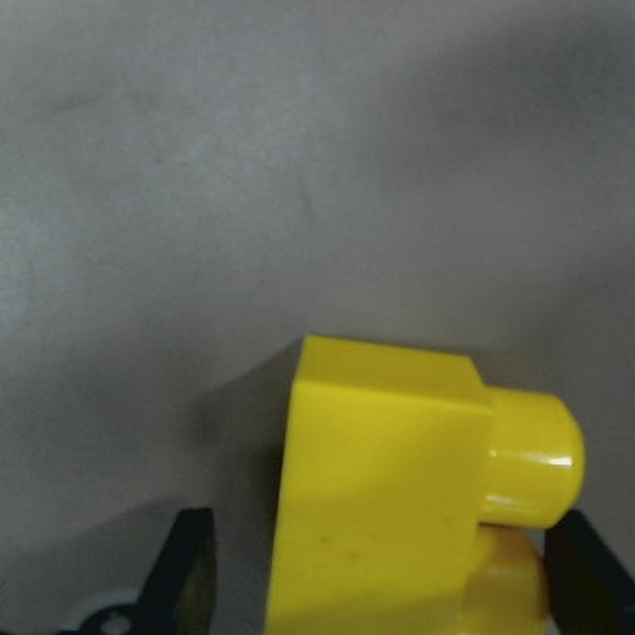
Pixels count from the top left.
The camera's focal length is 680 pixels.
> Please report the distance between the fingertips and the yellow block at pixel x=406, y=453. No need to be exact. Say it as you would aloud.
Four centimetres.
